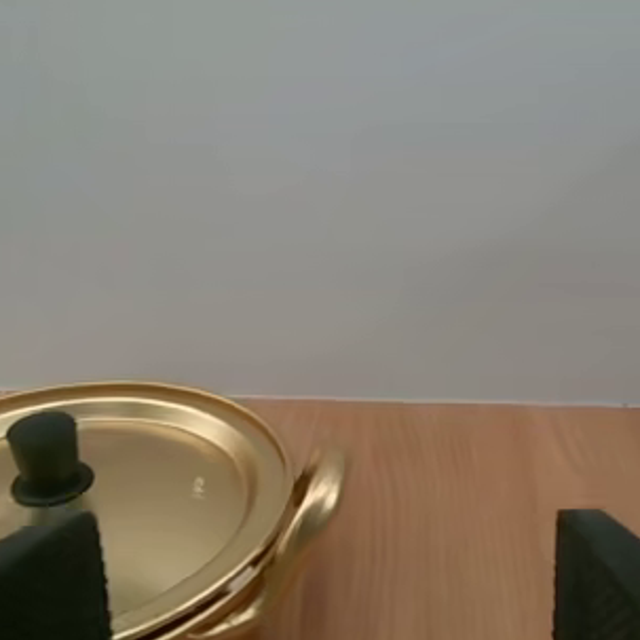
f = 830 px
1. If the gripper were lined up over the black knob seen at 45,440 but meant to reach the gold lid seen at 189,493, which way should it shift in the image, right or left? Format: JSON
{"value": "right"}
2. Reading this image like a line of Arabic text, which would you reach first, the gold lid seen at 189,493 or the black knob seen at 45,440? Format: JSON
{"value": "the gold lid"}
